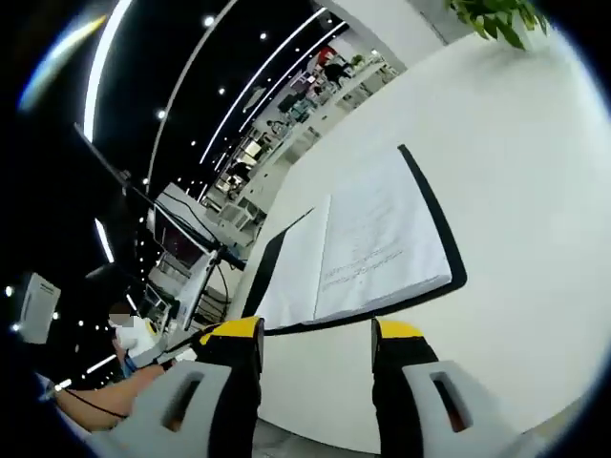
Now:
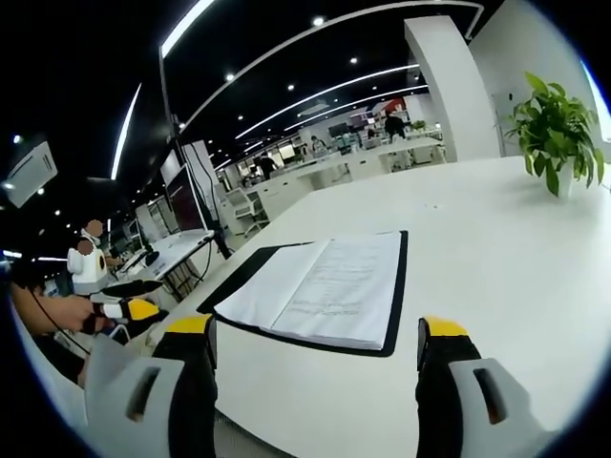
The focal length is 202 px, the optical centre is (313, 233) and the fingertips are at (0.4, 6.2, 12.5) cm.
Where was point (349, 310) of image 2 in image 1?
[391, 253]
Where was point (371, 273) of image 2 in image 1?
[392, 202]
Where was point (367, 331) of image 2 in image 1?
[425, 267]
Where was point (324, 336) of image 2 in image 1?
[378, 298]
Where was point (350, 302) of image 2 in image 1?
[387, 244]
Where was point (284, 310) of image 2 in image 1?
[320, 290]
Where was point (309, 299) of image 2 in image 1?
[340, 263]
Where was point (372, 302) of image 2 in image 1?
[412, 231]
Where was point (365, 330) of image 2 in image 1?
[422, 266]
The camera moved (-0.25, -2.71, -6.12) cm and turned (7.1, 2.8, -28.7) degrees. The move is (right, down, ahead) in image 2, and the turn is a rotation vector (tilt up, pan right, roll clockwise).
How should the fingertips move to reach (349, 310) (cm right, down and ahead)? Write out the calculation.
Match in image 1: (391, 253)
Lens distortion: small
Corrected for the turn = (391, 253) rotated by (-7.1, -2.8, 28.7) degrees = (357, 311)
Shift in x = 357 - 349 = 8 px, too small to triangulate
Depth by eye: about 28.3 cm
Right of the camera: about 5.5 cm
Down from the camera: about 11.5 cm
From the fingertips = (right, down, depth) - fingertips = (5.5, 11.5, 28.3) - (0.4, 6.2, 12.5) = (5.1, 5.3, 15.8) cm
If I closed now, would that point be between the fingertips? no
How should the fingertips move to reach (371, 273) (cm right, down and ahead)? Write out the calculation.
Match in image 1: (392, 202)
Lens distortion: small
Corrected for the turn = (392, 202) rotated by (-7.1, -2.8, 28.7) degrees = (380, 265)
Shift in x = 380 - 371 = 9 px, too small to triangulate
Depth by eye: about 34.8 cm
Right of the camera: about 10.6 cm
Down from the camera: about 7.2 cm
From the fingertips = (right, down, depth) - fingertips = (10.6, 7.2, 34.8) - (0.4, 6.2, 12.5) = (10.2, 1.0, 22.3) cm
If I closed now, would that point be between the fingertips? no
